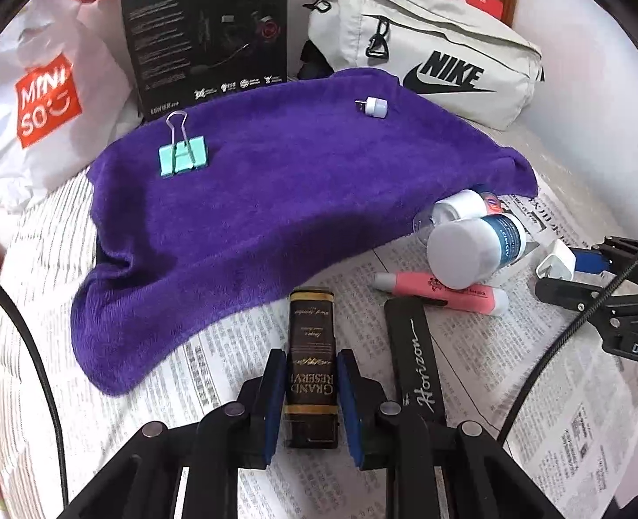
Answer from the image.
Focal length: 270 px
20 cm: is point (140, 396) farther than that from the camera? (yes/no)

no

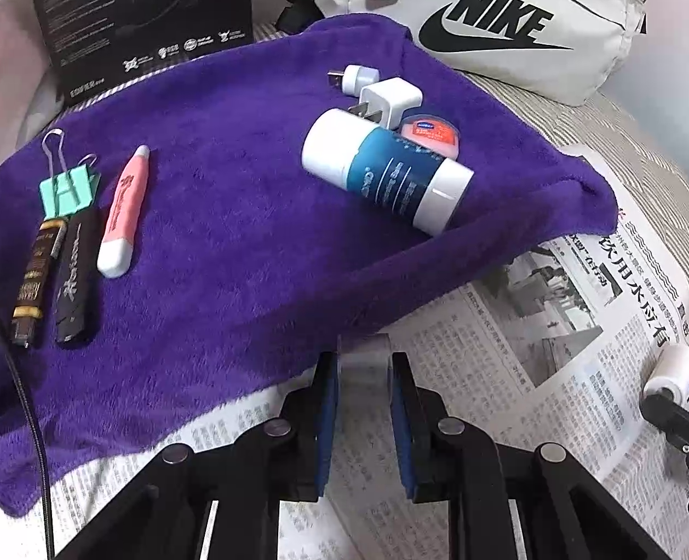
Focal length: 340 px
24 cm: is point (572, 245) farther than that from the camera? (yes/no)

no

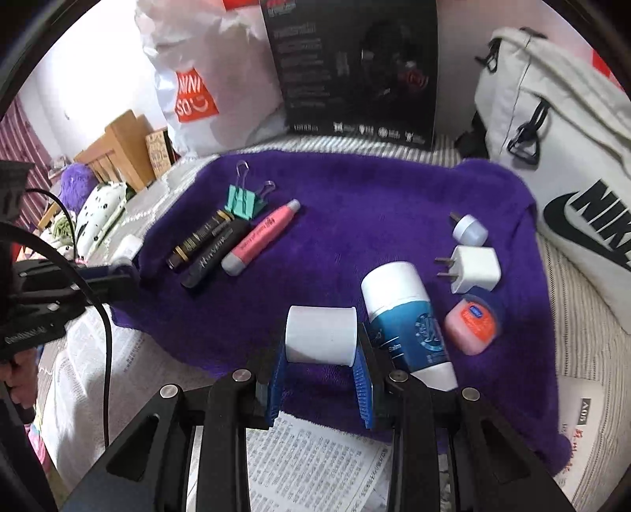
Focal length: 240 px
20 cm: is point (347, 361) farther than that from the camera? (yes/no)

no

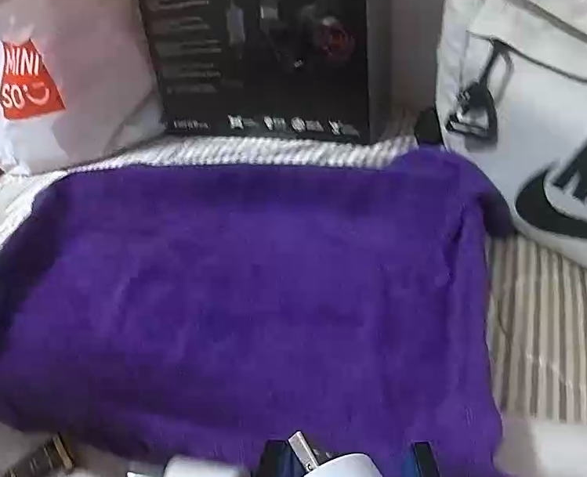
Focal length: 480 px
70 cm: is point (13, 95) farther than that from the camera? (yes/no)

no

